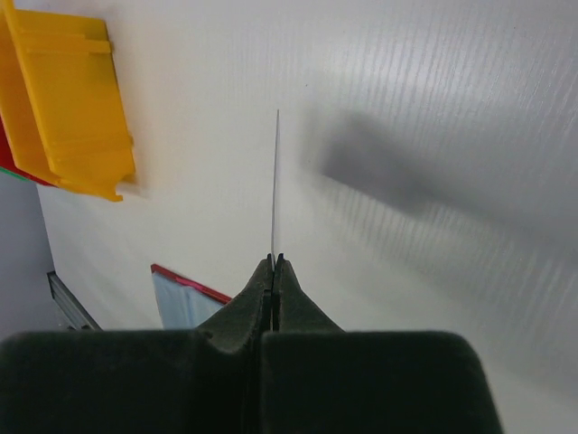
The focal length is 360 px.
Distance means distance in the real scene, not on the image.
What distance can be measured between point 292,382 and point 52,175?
462 mm

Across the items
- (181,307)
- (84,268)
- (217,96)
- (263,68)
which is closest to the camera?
(263,68)

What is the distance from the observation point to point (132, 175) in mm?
379

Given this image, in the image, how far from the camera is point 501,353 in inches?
6.66

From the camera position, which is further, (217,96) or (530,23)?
(217,96)

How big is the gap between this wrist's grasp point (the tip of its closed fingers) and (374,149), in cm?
8.3

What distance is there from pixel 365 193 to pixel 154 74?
217mm

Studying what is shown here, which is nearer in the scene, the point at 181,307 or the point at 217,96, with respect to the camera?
the point at 217,96

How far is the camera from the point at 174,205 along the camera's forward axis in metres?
0.337

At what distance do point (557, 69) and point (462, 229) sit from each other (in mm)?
73

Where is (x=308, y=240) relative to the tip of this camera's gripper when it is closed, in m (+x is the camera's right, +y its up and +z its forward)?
(0.017, 0.005, 0.085)

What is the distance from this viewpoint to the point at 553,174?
137 millimetres

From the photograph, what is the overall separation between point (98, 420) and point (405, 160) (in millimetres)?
170

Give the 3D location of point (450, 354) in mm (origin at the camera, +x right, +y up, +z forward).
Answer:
(15, -13, 33)

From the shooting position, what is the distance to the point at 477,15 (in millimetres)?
139

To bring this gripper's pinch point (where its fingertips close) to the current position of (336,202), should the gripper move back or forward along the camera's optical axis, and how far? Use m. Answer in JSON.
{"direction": "forward", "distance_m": 0.062}

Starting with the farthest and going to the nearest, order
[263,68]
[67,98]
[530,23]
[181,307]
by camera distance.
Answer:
[181,307], [67,98], [263,68], [530,23]

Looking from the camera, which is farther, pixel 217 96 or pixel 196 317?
pixel 196 317

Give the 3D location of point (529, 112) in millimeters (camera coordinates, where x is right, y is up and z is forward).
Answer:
(93, 41, 137)

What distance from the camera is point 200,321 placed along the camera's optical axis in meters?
0.347

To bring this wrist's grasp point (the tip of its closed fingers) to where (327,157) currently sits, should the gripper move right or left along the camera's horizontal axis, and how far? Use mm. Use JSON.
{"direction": "right", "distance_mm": 27}

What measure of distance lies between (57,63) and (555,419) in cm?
41.6

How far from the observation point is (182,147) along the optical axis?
0.302 metres

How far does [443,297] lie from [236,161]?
16.5 cm

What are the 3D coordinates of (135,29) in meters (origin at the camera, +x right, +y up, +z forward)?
(-0.135, 0.163, 0.302)

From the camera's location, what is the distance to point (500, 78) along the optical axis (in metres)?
0.140

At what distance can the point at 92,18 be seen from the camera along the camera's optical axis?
0.322 metres
